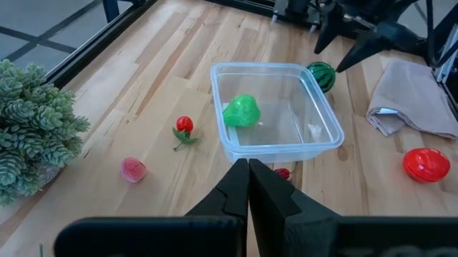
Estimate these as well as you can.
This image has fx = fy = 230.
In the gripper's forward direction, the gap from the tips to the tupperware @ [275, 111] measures 0.30 m.
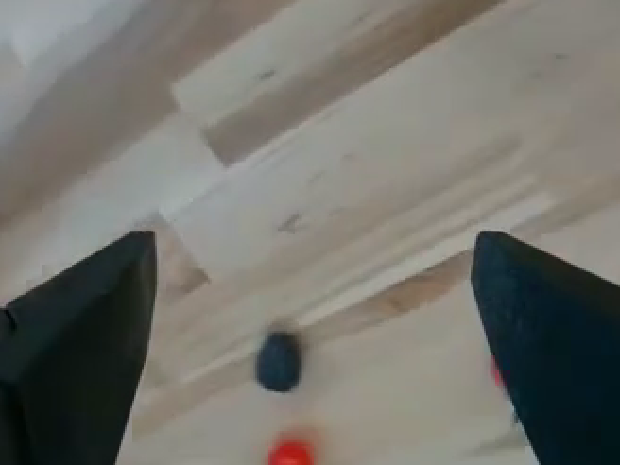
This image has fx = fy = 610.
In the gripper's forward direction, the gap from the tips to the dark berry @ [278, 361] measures 0.17 m.
